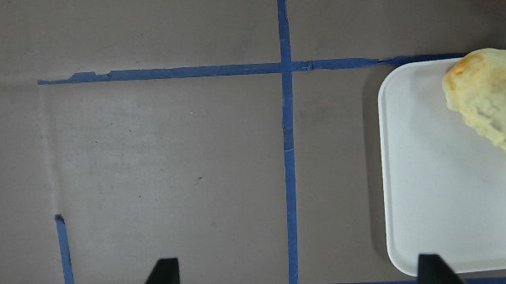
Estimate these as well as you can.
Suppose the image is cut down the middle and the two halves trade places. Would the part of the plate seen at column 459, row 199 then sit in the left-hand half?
yes
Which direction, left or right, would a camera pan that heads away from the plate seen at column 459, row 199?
left
